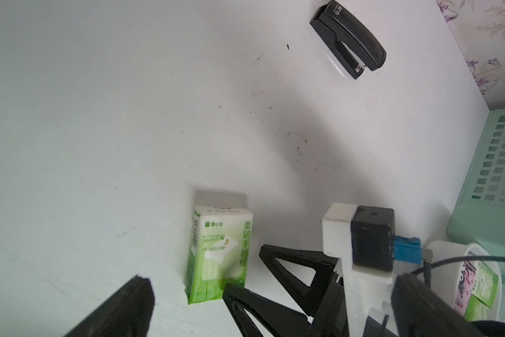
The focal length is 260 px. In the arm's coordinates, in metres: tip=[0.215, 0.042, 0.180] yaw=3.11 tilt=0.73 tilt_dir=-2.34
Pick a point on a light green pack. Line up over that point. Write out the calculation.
Light green pack: at (222, 225)
Where the gripper would land: (179, 208)
Offset right in the image ≈ 0.031 m
Offset up in the image ≈ -0.013 m
Image right, in the arm's axes = (cos(yaw), sin(yaw)) = (cos(3.11), sin(3.11)) = (-1.000, 0.032)
Image up, in the arm's axes = (-sin(yaw), cos(yaw)) = (-0.032, -1.000)
Move = offset right × image right + offset up × image up = 0.031 × (-1.000, 0.032) + (-0.013) × (-0.032, -1.000) = (-0.031, 0.014) m
New position = tip + move = (0.215, 0.042) + (-0.031, 0.014) = (0.184, 0.056) m
Distance to move = √((-0.031)² + 0.014²) = 0.034 m
Lined up before moving (within 0.02 m)? 0.034 ≥ 0.02, so no
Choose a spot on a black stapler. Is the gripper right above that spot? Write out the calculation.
Black stapler: at (341, 30)
Where the gripper would land: (179, 208)
Offset right in the image ≈ 0.182 m
Offset up in the image ≈ 0.191 m
Image right, in the arm's axes = (cos(yaw), sin(yaw)) = (cos(3.11), sin(3.11)) = (-1.000, 0.032)
Image up, in the arm's axes = (-sin(yaw), cos(yaw)) = (-0.032, -1.000)
Move = offset right × image right + offset up × image up = 0.182 × (-1.000, 0.032) + 0.191 × (-0.032, -1.000) = (-0.188, -0.185) m
New position = tip + move = (0.215, 0.042) + (-0.188, -0.185) = (0.027, -0.143) m
Distance to move = √((-0.188)² + (-0.185)²) = 0.264 m
Lined up (within 0.02 m)? 0.264 ≥ 0.02, so no
